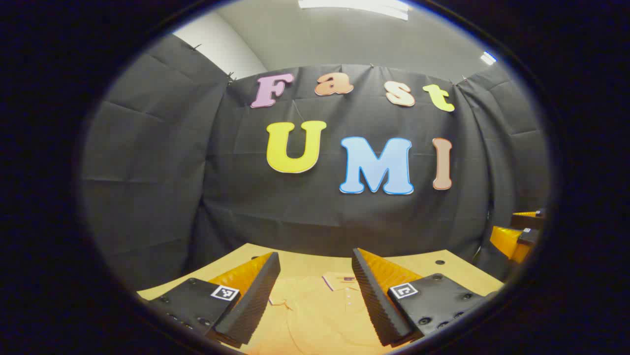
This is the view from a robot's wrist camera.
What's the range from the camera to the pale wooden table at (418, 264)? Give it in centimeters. 54.8 cm
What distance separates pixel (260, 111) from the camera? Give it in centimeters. 96.0 cm
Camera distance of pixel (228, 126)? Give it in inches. 38.8 in
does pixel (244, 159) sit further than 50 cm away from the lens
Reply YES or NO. YES
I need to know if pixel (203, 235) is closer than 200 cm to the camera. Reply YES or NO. YES
